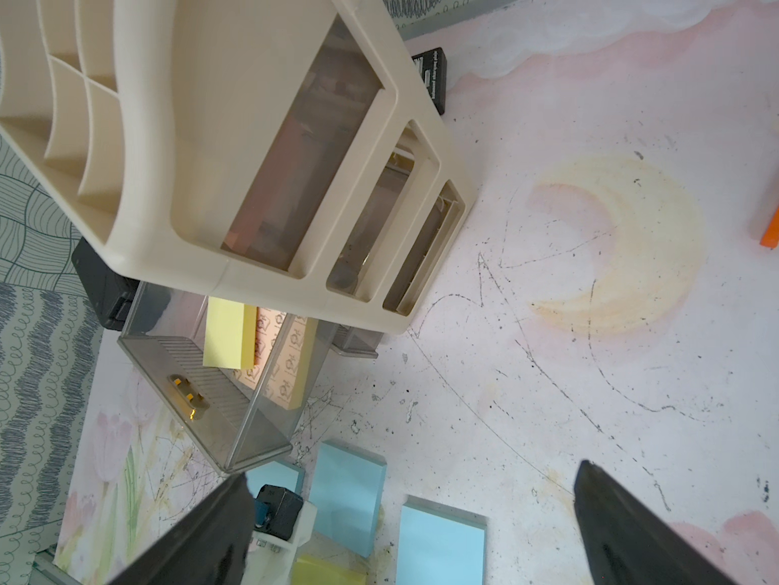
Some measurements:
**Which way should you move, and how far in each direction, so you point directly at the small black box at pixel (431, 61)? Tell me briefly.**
Roughly 0.7 inches right and 5.4 inches up.

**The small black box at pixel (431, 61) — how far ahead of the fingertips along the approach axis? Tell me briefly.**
Around 15.1 inches forward.

